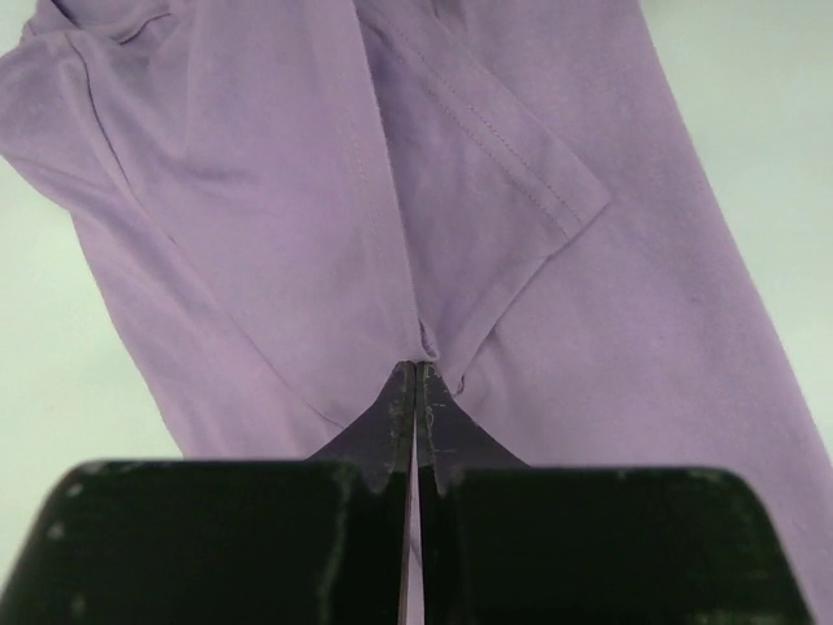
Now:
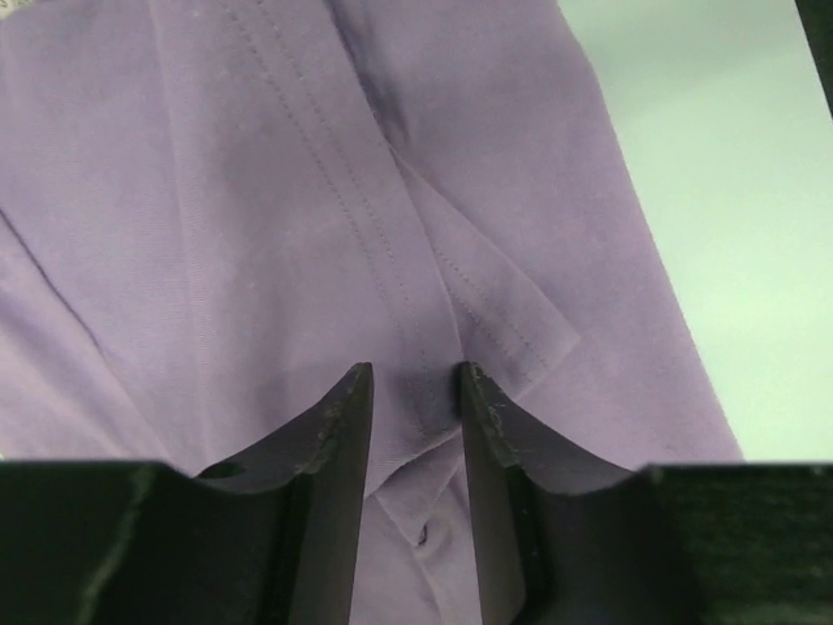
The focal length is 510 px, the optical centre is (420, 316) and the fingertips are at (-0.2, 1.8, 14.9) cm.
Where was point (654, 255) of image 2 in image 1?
[677, 119]
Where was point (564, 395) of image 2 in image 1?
[595, 252]
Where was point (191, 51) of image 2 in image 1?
out of view
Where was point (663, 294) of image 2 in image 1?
[685, 154]
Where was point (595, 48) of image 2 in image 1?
out of view
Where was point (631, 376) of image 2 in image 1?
[658, 232]
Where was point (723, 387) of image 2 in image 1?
[744, 239]
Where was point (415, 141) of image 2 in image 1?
[473, 32]
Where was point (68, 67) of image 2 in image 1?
out of view
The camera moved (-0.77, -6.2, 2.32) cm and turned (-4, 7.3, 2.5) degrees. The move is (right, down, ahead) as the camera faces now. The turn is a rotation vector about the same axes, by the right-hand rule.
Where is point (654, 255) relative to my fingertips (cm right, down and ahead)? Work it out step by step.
In image 1: (677, 119)
Lens distortion: small
Corrected for the turn = (677, 119) rotated by (4, -7.3, -2.5) degrees = (597, 79)
Parallax in y = 79 − 255 = -176 px
Pixels from centre = 79 − 316 = -237 px
Depth = (focal length × move down − pixels from centre × move ahead) ÷ parallax = (510 × (-6.2) − (-237) × 2.32) ÷ (-176) = (-3162 − (-549.84)) ÷ (-176) = -2612.16 ÷ (-176) = 14.8 cm
Right of the camera = (x − centre x) × depth ÷ focal length = (654 − 420) × 14.8 ÷ 510 = 6.8 cm
Down from the camera = (y − centre y) × depth ÷ focal length = (255 − 316) × 14.8 ÷ 510 = -1.8 cm
Offset = (right, down, depth) − fingertips = (6.8, -1.8, 14.8) − (-0.2, 1.8, 14.9) = (7.0, -3.6, -0.1) cm
Between the fingers? no
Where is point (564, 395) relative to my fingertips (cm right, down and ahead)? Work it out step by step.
In image 1: (595, 252)
Lens distortion: small
Corrected for the turn = (595, 252) rotated by (4, -7.3, -2.5) degrees = (523, 212)
Parallax in y = 212 − 395 = -183 px
Pixels from centre = 212 − 316 = -104 px
Depth = (focal length × move down − pixels from centre × move ahead) ÷ parallax = (510 × (-6.2) − (-104) × 2.32) ÷ (-183) = (-3162 − (-241.28)) ÷ (-183) = -2920.72 ÷ (-183) = 16.0 cm
Right of the camera = (x − centre x) × depth ÷ focal length = (564 − 420) × 16.0 ÷ 510 = 4.5 cm
Down from the camera = (y − centre y) × depth ÷ focal length = (395 − 316) × 16.0 ÷ 510 = 2.5 cm
Offset = (right, down, depth) − fingertips = (4.5, 2.5, 16.0) − (-0.2, 1.8, 14.9) = (4.7, 0.7, 1.1) cm
Between the fingers? maybe
